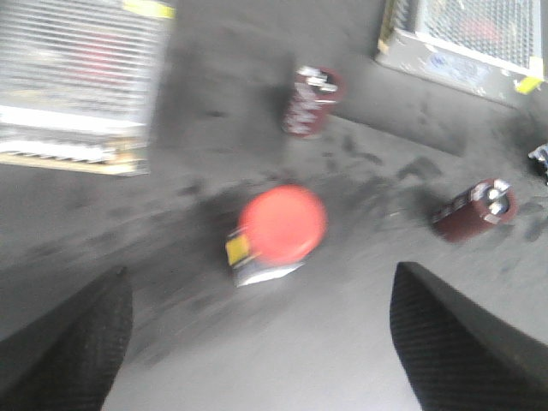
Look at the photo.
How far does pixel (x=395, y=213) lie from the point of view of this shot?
About 30.7 cm.
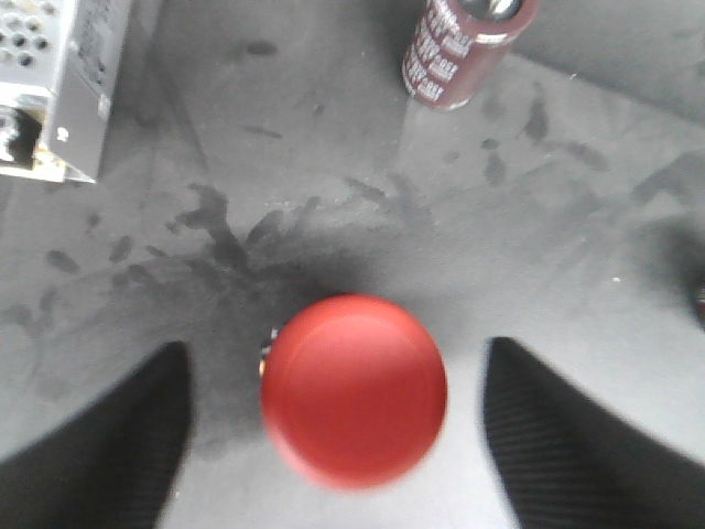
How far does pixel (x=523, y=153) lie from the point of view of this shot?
About 20.2 cm.
